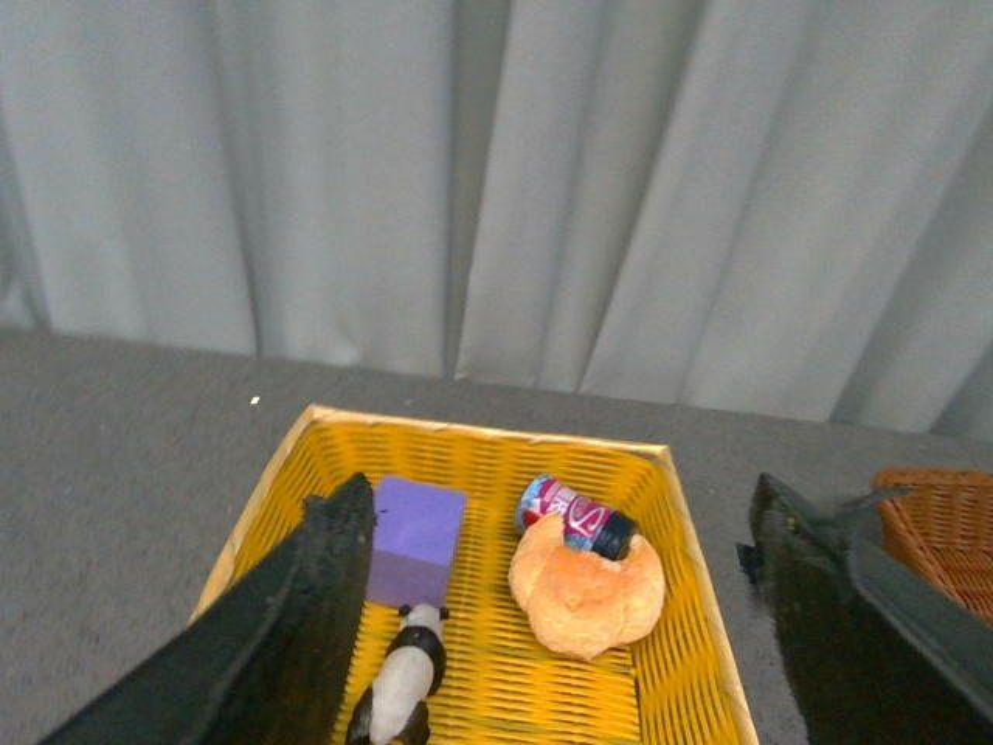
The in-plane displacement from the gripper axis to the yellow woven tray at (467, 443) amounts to 3.1 cm left and 21.0 cm down.
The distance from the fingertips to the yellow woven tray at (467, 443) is 37.4 cm.
